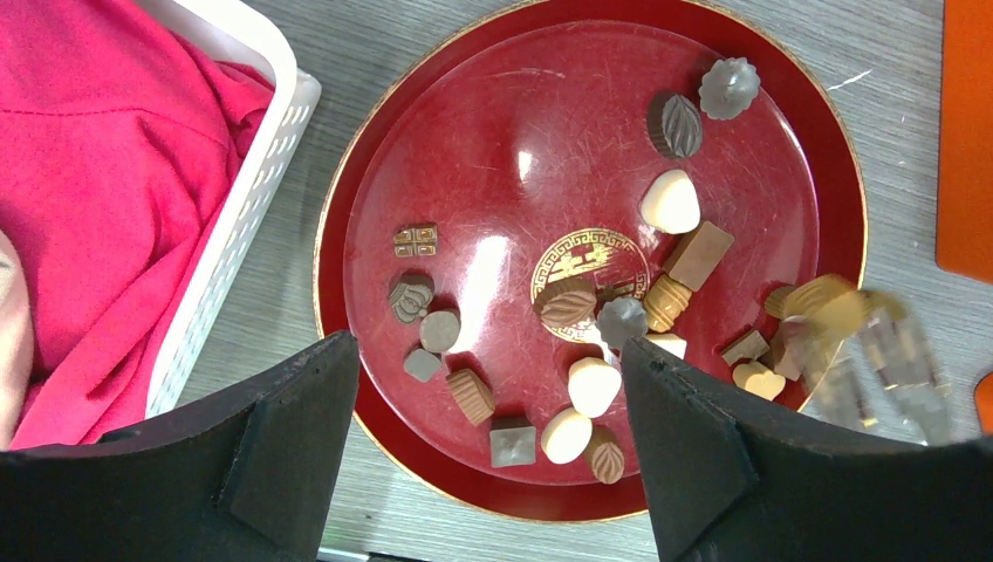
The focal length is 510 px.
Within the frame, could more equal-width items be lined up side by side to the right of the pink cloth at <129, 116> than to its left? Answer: yes
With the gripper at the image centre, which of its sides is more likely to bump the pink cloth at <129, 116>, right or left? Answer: left
